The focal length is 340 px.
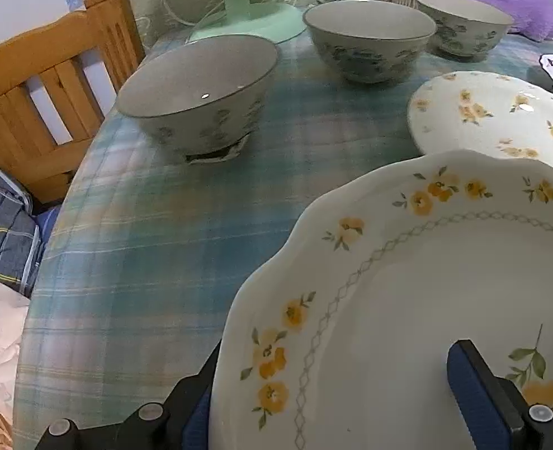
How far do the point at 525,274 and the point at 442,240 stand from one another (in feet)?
0.143

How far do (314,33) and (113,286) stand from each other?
0.258m

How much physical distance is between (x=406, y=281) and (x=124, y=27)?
0.606 metres

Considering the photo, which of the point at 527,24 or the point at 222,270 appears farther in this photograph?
the point at 527,24

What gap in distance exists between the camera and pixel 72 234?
251mm

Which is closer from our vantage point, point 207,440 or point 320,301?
point 207,440

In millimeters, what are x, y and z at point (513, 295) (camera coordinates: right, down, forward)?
(99, 29, 118)

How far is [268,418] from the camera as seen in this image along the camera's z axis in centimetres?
9.0

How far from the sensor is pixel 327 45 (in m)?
0.270

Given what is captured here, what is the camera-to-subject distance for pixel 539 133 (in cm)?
24.1

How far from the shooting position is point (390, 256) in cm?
12.6

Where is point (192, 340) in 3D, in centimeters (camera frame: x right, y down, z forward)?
(-5.0, 6.4, 18.5)

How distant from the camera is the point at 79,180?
293 mm

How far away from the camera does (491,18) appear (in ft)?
1.069

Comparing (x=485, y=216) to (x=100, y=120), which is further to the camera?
(x=100, y=120)

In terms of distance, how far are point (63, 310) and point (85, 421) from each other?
82mm

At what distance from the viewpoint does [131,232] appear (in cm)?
24.1

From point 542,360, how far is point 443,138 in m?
0.164

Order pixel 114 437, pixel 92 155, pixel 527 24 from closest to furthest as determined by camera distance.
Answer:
pixel 114 437 < pixel 92 155 < pixel 527 24

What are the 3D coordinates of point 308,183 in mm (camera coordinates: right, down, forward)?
(23, -30, 243)

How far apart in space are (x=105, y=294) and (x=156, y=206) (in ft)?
0.250

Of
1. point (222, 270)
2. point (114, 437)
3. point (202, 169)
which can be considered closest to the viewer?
point (114, 437)

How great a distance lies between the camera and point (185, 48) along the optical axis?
0.882ft
